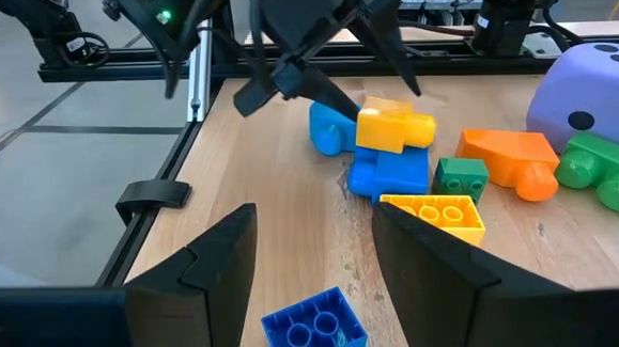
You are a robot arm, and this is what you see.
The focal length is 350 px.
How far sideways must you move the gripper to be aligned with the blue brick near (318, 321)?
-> 0.009 meters to the right
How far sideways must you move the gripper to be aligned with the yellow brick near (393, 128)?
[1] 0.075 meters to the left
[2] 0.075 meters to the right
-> [2]
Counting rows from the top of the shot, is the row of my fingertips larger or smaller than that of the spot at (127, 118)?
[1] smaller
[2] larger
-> [2]
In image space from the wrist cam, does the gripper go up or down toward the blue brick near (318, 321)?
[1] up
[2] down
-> [2]
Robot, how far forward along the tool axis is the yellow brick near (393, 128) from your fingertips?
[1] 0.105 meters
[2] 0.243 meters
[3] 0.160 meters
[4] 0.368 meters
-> [3]
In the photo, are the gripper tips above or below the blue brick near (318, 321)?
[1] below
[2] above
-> [2]
